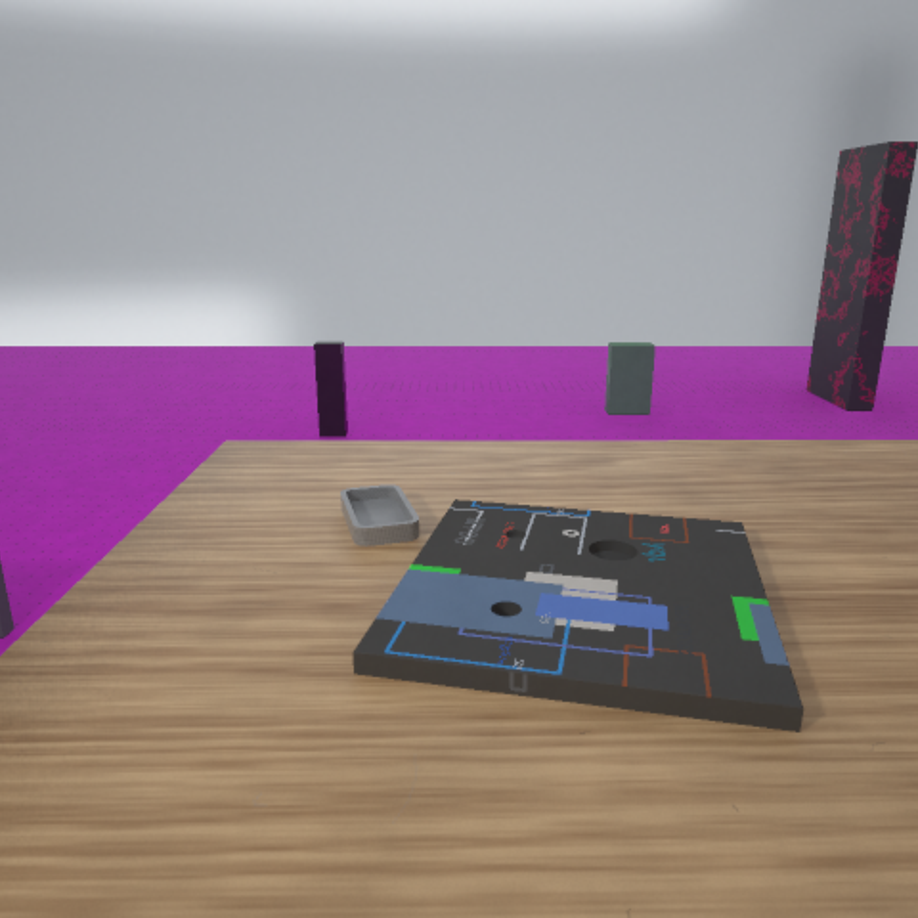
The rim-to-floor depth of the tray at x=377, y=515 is 0.3 inches.
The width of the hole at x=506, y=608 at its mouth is 0.6 inches.
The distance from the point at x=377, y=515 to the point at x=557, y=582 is 5.7 inches.
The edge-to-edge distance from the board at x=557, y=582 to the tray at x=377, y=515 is 0.5 inches.
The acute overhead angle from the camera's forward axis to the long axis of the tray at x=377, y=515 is 16°.
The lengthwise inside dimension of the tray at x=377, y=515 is 2.5 inches.
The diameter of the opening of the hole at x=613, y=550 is 1.0 inches.
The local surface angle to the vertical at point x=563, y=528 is 90°.
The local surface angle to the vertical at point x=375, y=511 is 90°.
